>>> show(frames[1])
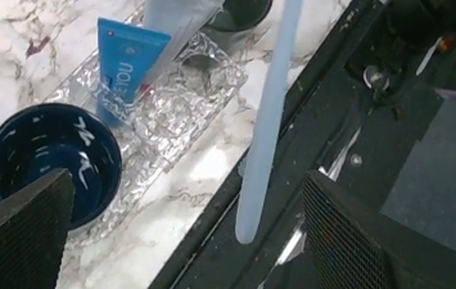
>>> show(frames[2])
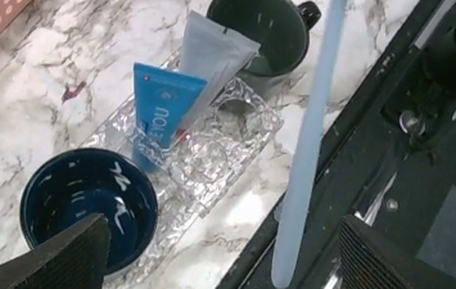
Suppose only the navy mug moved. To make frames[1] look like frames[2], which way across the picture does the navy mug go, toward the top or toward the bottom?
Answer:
toward the bottom
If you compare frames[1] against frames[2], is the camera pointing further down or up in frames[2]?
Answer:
up
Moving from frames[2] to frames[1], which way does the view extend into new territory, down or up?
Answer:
down
